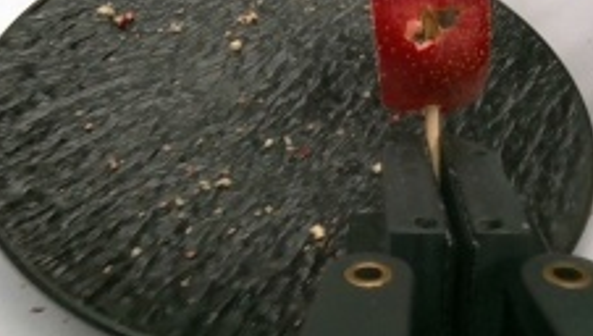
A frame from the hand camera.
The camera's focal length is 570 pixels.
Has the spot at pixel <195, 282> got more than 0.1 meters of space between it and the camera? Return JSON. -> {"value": true}
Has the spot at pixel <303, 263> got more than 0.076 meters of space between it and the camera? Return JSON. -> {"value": true}
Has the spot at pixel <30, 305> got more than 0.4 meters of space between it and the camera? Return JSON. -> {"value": false}
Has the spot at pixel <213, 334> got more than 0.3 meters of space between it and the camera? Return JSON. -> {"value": false}
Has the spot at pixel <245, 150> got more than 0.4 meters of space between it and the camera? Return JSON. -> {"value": false}
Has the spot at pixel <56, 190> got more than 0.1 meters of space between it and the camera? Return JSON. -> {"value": true}
